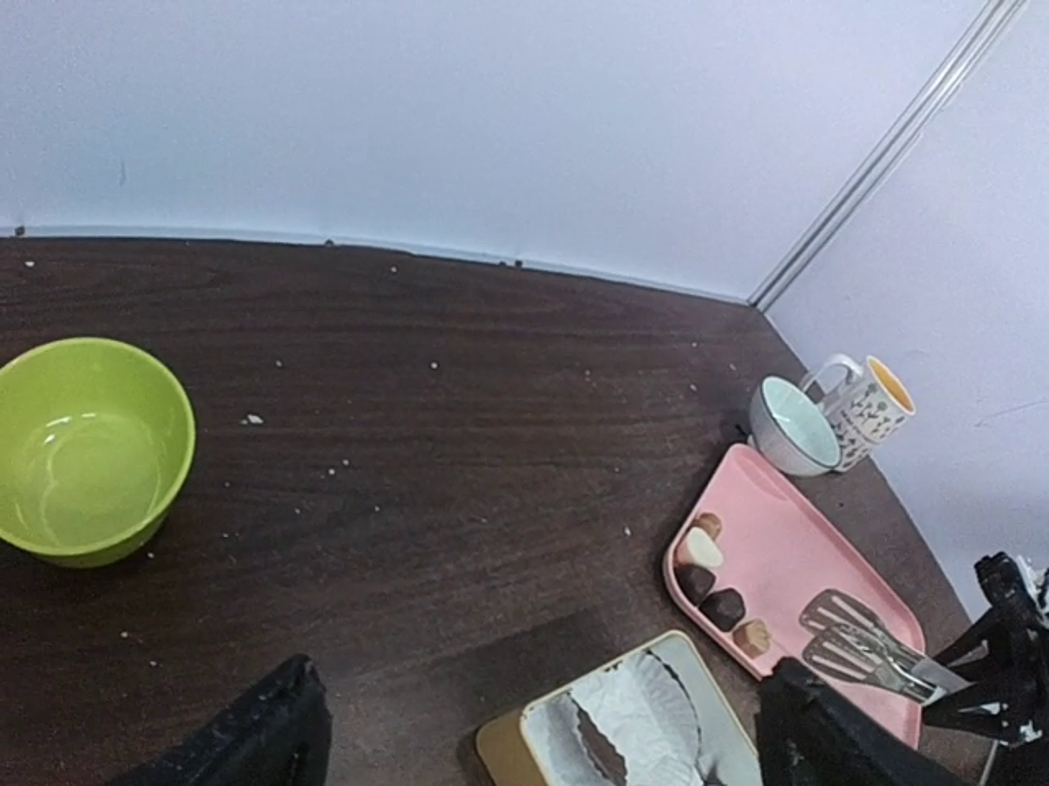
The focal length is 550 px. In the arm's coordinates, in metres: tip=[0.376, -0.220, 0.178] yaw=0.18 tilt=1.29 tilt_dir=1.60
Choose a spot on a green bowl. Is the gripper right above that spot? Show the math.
Green bowl: at (95, 416)
Where the gripper would land: (369, 783)
Gap right in the image ≈ -0.181 m
Gap up in the image ≈ 0.123 m
Image right, in the arm's axes = (cos(yaw), sin(yaw)) = (cos(0.18), sin(0.18)) = (0.984, 0.179)
Image up, in the arm's axes = (-sin(yaw), cos(yaw)) = (-0.179, 0.984)
Move = gap right × image right + gap up × image up = -0.181 × (0.984, 0.179) + 0.123 × (-0.179, 0.984) = (-0.200, 0.089) m
New position = tip + move = (0.376, -0.220) + (-0.200, 0.089) = (0.176, -0.131) m
Length of the move = √((-0.200)² + 0.089²) = 0.219 m
Lined up (within 0.02 m)? 0.219 ≥ 0.02, so no
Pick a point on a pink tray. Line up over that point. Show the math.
Pink tray: at (784, 552)
Where the gripper would land: (369, 783)
Gap right in the image ≈ 0.316 m
Gap up in the image ≈ 0.208 m
Image right, in the arm's axes = (cos(yaw), sin(yaw)) = (cos(0.18), sin(0.18)) = (0.984, 0.179)
Image up, in the arm's axes = (-sin(yaw), cos(yaw)) = (-0.179, 0.984)
Move = gap right × image right + gap up × image up = 0.316 × (0.984, 0.179) + 0.208 × (-0.179, 0.984) = (0.274, 0.261) m
New position = tip + move = (0.376, -0.220) + (0.274, 0.261) = (0.650, 0.041) m
Length of the move = √(0.274² + 0.261²) = 0.378 m
Lined up before the move (within 0.02 m)? 0.378 ≥ 0.02, so no
